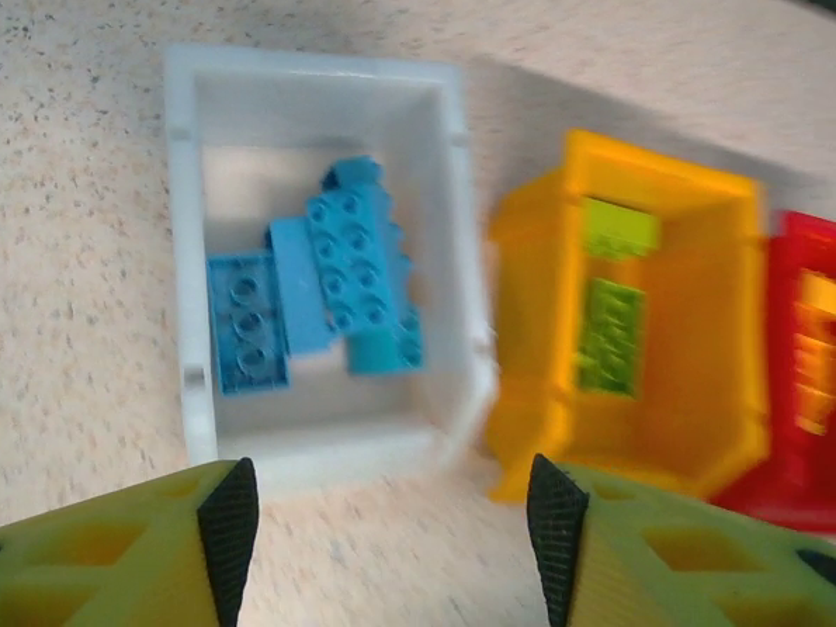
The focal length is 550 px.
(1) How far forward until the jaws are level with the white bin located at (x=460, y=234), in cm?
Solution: Approx. 14.7 centimeters.
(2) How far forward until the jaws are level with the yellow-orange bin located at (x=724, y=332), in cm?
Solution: Approx. 17.4 centimeters.
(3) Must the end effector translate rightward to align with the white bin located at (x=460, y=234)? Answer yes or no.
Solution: yes
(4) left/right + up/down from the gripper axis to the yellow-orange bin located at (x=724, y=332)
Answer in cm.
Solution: It's 16.9 centimeters to the right and 7.4 centimeters down in the gripper's frame.
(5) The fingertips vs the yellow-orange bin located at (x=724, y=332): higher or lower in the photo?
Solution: In the photo, the fingertips appear lower than the yellow-orange bin located at (x=724, y=332).
